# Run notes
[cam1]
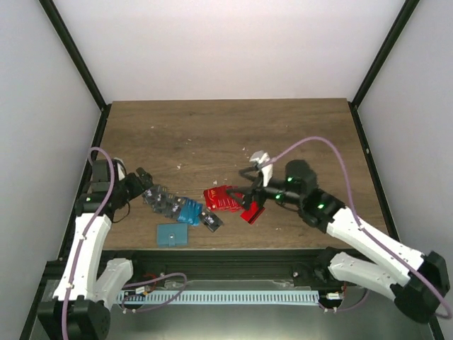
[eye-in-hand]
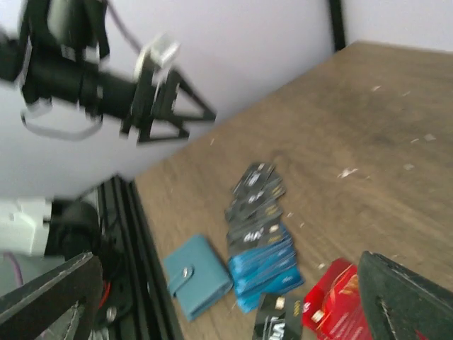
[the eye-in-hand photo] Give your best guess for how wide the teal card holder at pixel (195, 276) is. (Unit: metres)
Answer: 0.082 m
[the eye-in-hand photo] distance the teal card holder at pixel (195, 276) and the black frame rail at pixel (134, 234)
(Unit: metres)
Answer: 0.194 m
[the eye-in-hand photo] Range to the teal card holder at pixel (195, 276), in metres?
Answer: 0.385 m
